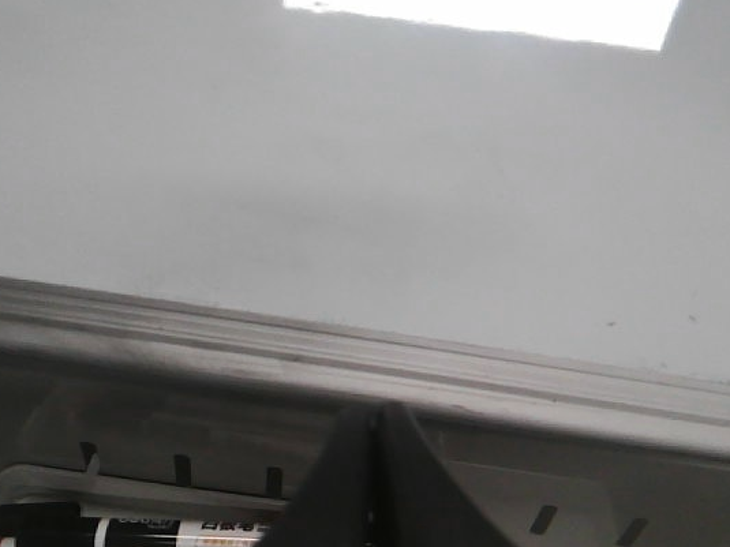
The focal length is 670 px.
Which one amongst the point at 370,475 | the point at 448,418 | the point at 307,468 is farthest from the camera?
the point at 307,468

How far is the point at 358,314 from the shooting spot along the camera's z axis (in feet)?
0.64

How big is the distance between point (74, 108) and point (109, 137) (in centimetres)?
1.7

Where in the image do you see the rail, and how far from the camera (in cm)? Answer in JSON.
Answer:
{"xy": [141, 322], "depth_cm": 19.2}

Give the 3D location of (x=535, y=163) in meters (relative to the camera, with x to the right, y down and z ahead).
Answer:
(0.057, -0.037, 0.221)

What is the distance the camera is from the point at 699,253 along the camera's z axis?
8.27 inches

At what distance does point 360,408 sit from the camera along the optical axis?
0.11 meters

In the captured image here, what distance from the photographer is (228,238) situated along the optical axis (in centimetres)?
20.2

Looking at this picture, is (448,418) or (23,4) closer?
(448,418)

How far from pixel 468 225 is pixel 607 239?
0.145ft

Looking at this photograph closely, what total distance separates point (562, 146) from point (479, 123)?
0.095ft

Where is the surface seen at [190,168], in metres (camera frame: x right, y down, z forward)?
(-0.054, -0.033, 0.209)

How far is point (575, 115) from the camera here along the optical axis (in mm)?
232

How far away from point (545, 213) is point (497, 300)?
1.37 inches

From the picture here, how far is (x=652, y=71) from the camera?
9.61 inches

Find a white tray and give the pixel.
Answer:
[18, 489]

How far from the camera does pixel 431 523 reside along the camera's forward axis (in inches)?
3.04

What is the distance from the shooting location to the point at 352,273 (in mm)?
200

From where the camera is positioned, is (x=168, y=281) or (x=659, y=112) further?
(x=659, y=112)
